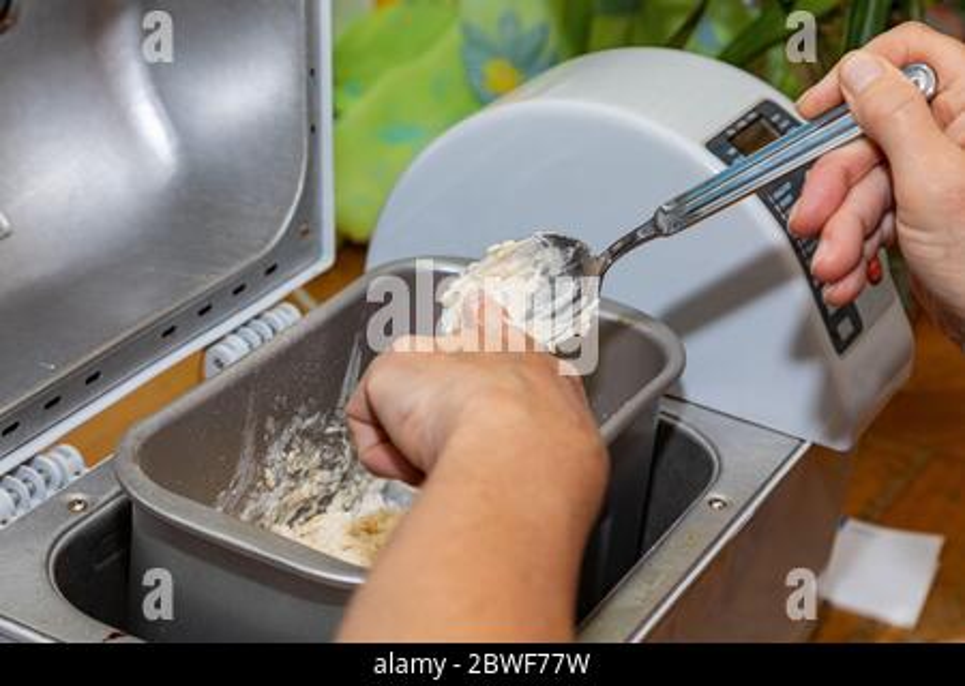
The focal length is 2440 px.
(1) Could you work out the distance between the white plastic body at (678,281) and the metal spoon at (730,185) (centimeters)? Tell me briefly.
Solution: I'd say 9.4 centimetres.
(2) Checking: how far is the white plastic body at (678,281) from my camera right now (centimeters)? Tell me briefly.
Solution: Estimated at 108.3 centimetres.
